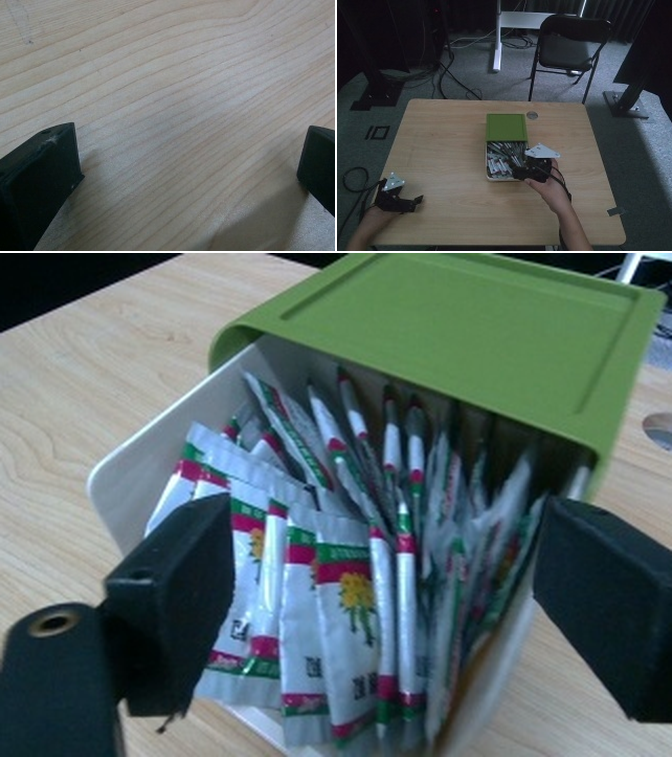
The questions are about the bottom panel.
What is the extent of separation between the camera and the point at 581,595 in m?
0.083

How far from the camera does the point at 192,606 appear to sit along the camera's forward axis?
0.077 metres

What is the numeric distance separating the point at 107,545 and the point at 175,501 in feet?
0.402

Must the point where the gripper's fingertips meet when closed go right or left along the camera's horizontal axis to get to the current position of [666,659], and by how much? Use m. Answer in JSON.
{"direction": "right", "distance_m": 0.039}

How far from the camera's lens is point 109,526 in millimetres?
157

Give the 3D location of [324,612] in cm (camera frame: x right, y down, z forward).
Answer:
(-0.4, 3.6, 15.0)

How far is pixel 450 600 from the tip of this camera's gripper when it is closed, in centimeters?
4.6

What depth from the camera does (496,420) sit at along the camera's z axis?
18.0 cm

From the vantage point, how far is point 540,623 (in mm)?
231

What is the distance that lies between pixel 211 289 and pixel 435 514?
1.440 ft

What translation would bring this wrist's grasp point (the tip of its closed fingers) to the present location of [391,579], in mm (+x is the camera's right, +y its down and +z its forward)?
(9, 16, 37)

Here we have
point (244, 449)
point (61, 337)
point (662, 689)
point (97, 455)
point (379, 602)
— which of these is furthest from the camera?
point (61, 337)

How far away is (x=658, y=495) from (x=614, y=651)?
0.269m

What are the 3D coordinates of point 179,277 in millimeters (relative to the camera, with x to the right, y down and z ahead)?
(-176, -256, 511)

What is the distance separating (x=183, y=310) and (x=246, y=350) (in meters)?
0.325

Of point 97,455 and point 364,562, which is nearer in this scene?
point 364,562

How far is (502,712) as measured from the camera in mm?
203

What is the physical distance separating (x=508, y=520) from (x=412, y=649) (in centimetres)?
5.2

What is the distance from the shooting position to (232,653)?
6.03 inches

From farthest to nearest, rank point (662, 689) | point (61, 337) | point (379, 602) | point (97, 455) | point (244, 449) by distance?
point (61, 337) → point (97, 455) → point (244, 449) → point (379, 602) → point (662, 689)

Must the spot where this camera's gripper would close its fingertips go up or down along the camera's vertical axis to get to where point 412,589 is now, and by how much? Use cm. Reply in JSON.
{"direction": "down", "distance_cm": 1.9}

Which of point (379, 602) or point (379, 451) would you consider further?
point (379, 451)

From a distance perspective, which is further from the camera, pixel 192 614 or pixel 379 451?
pixel 379 451

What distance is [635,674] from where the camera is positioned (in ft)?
0.231

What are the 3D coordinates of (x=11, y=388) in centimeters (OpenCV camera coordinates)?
(-26.4, -9.5, 37.0)

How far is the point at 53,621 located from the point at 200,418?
4.86 inches

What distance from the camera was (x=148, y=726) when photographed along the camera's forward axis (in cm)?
19.9
